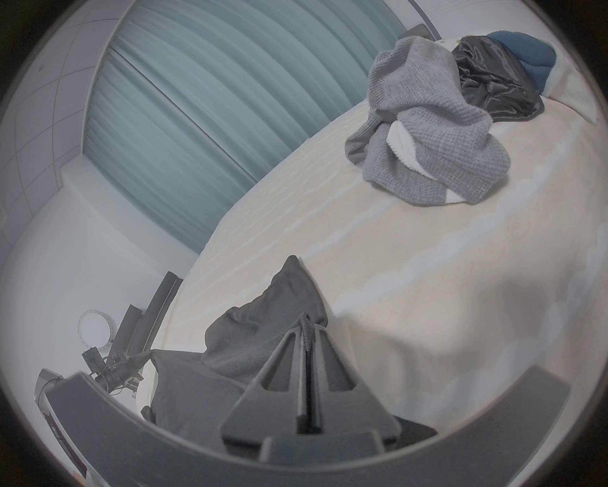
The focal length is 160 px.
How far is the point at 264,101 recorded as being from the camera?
93.2 centimetres

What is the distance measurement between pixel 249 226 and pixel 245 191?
116.3 centimetres

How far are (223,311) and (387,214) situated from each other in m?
0.275

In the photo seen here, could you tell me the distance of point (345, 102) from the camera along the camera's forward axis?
0.899 meters

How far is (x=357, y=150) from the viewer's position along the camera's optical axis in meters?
0.221

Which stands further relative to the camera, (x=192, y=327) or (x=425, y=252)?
(x=192, y=327)

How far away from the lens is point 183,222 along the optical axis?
72.03 inches

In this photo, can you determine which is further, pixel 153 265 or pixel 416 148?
pixel 153 265

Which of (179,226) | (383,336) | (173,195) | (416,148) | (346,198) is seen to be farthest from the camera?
(179,226)

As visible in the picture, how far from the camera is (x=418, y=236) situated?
107mm

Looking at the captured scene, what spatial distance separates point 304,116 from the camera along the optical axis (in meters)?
0.989

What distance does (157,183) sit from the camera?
141.4 centimetres

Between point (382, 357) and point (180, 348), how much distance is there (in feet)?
1.438

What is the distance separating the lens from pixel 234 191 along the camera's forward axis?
1.458 metres

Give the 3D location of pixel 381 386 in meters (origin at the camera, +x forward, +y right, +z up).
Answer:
(0.068, 0.043, -0.079)

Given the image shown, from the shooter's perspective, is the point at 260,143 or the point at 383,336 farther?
the point at 260,143

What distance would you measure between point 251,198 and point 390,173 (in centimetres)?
75.2

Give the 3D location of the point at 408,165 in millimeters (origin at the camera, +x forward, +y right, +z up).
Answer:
(124, 95, 71)

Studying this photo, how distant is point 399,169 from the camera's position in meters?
0.133

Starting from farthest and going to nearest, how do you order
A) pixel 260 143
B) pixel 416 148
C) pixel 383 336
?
pixel 260 143, pixel 416 148, pixel 383 336

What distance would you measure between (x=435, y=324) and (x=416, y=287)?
0.026 meters

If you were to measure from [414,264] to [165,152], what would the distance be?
2.031m

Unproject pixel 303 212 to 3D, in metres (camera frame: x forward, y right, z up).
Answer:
(0.261, -0.001, 0.050)
